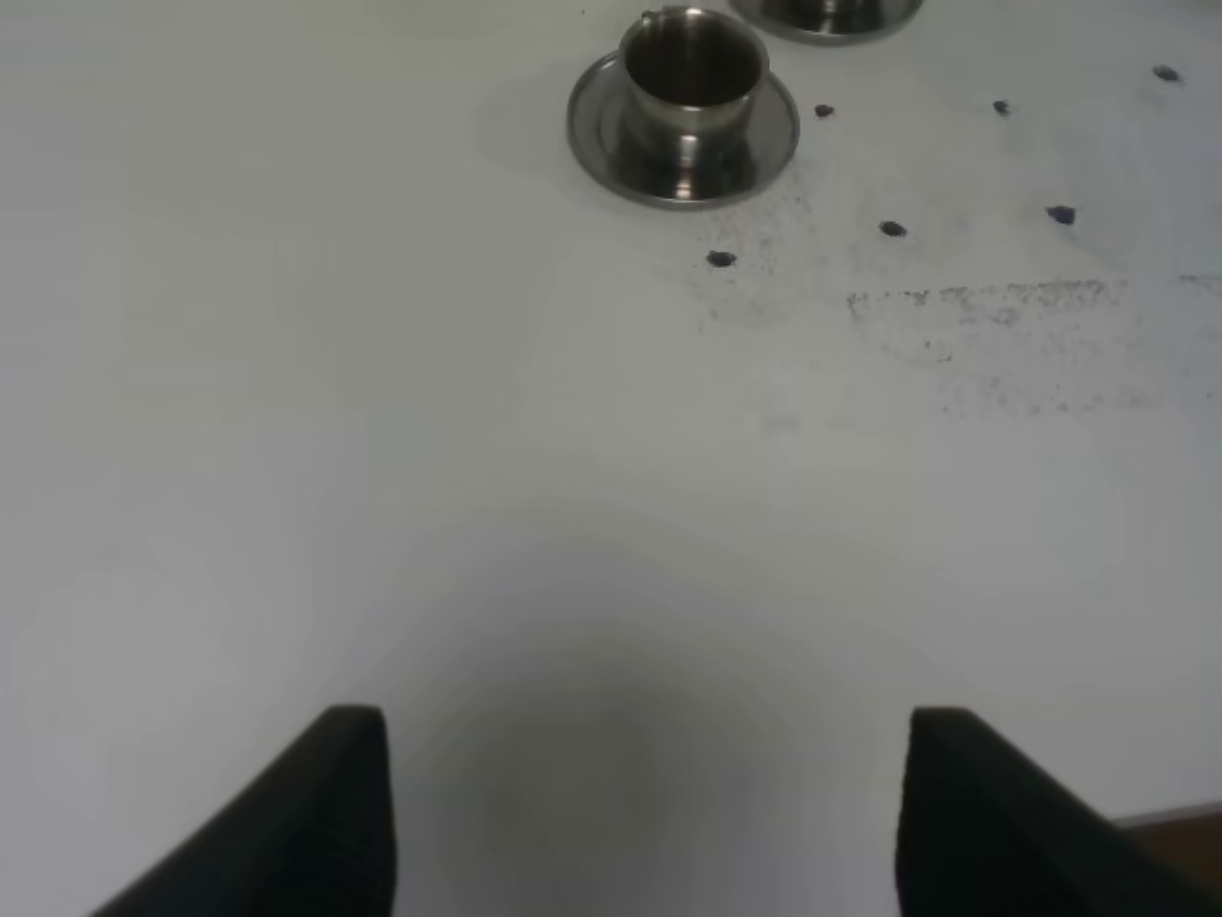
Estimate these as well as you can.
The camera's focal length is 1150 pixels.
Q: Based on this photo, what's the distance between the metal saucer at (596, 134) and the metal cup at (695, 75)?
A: 45mm
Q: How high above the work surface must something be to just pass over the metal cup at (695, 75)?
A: 40mm
